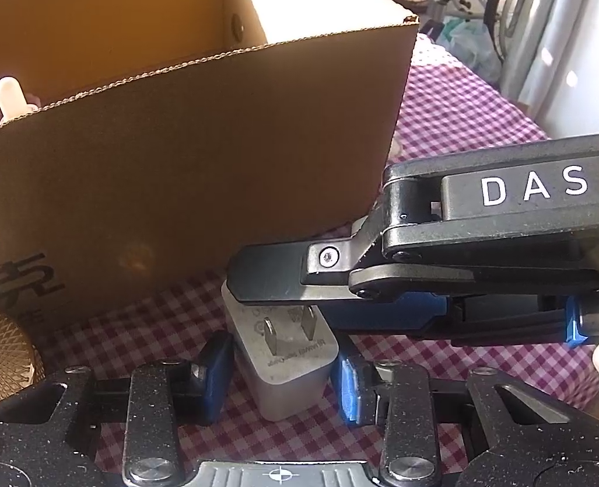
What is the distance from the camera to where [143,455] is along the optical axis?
0.211 ft

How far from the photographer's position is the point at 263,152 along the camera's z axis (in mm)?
148

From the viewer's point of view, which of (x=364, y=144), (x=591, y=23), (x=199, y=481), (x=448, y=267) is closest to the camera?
(x=199, y=481)

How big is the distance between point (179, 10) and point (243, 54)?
0.683 ft

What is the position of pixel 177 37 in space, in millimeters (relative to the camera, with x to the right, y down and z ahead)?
(-89, -152, 289)

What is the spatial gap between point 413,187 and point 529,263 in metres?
0.027

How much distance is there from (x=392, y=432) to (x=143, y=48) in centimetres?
30.3

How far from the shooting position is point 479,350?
6.92 inches

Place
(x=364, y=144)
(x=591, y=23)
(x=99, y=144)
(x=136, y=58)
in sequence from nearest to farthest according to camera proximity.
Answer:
(x=99, y=144)
(x=364, y=144)
(x=136, y=58)
(x=591, y=23)

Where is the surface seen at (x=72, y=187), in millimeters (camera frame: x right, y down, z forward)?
(-68, -17, 118)

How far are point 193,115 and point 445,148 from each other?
184mm

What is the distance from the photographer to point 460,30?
1071 millimetres

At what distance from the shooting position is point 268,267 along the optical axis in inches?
4.70

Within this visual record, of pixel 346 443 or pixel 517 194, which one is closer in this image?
pixel 517 194

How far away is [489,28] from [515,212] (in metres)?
1.262

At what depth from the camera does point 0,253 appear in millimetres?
121

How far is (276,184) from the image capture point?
16.4 centimetres

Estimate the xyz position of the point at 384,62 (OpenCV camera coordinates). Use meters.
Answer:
(0.030, -0.063, 0.142)

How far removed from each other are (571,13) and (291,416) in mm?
1084

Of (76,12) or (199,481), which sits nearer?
(199,481)

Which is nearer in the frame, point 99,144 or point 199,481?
point 199,481

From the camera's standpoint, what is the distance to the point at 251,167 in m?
0.151

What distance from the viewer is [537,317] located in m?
0.127
